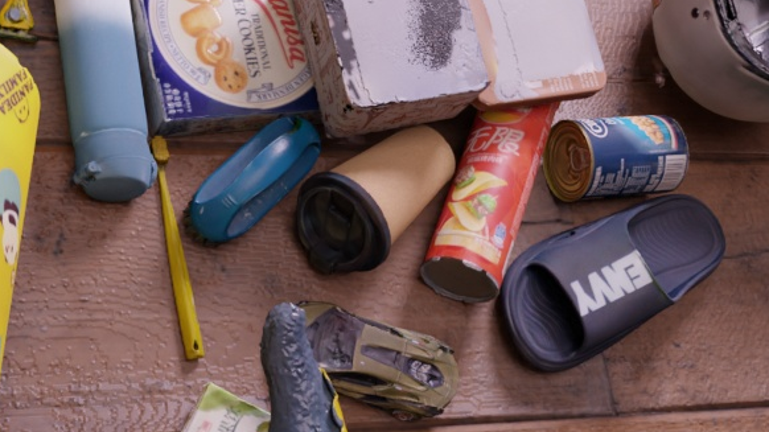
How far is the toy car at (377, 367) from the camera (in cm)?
98.4
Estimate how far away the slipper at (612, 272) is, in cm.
107.4
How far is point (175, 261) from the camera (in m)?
0.98
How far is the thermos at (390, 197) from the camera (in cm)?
102.4
